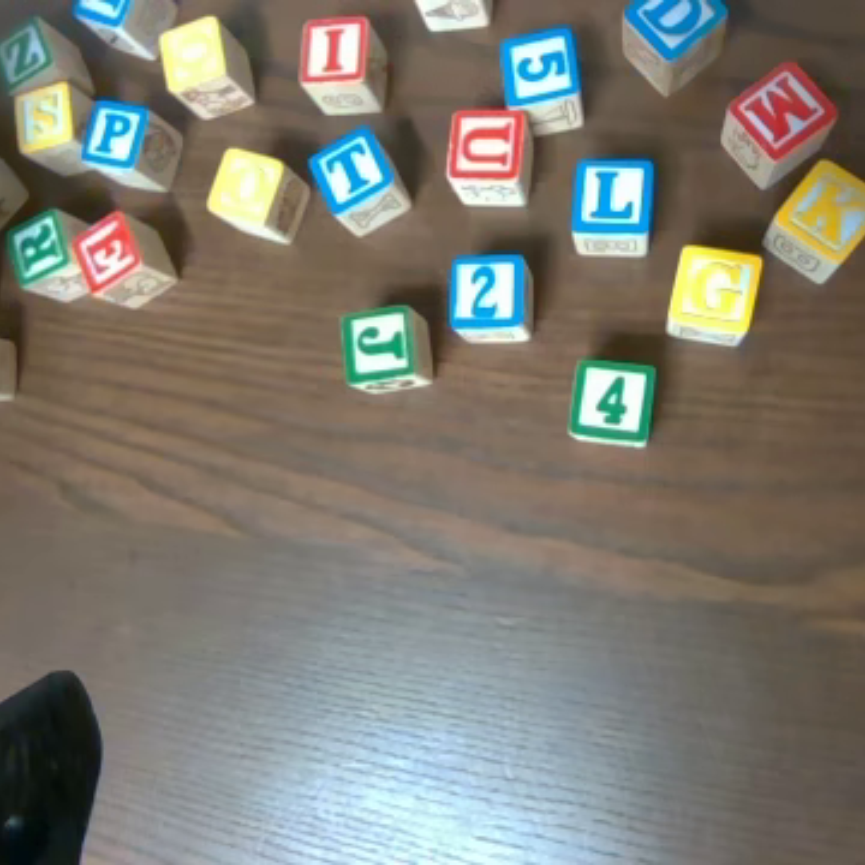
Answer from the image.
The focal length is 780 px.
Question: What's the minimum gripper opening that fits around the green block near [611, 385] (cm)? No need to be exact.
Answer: 3 centimeters

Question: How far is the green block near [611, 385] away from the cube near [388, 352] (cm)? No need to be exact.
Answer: 9 centimeters

